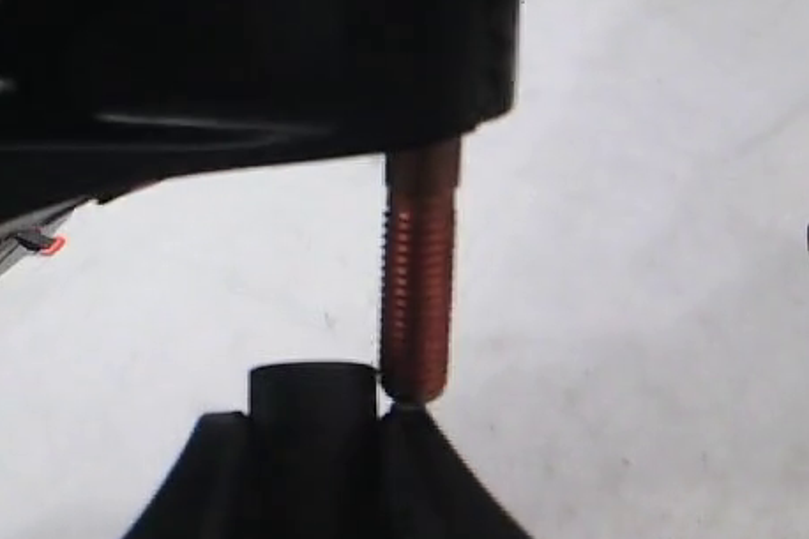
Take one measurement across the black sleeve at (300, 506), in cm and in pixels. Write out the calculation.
Actual span ~ 1.5 cm
Edge pixels: (253, 506), (378, 506)
Apparent span = 378 - 253 = 125 px
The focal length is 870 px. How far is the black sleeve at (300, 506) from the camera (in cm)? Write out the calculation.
Depth = focal length * actual span / apparent span = 870 * 1.5 / 125 = 10.4 cm
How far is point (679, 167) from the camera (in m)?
0.44
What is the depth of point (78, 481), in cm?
48.7
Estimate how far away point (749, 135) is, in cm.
42.8
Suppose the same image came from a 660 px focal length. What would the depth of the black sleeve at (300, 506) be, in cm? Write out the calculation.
Depth = focal length * actual span / apparent span = 660 * 1.5 / 125 = 7.9 cm
